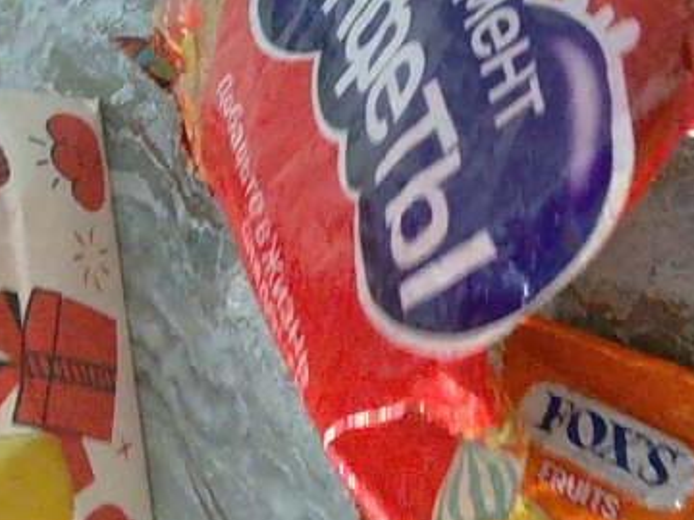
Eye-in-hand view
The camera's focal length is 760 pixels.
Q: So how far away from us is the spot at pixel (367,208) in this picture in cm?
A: 11.5
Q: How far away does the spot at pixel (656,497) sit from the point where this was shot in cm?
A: 15.6
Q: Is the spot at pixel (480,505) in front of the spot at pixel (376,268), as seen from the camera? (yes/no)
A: no
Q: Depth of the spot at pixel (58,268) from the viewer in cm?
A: 28.6
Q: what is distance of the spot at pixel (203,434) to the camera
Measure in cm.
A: 28.6
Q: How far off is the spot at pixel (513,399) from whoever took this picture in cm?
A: 18.4
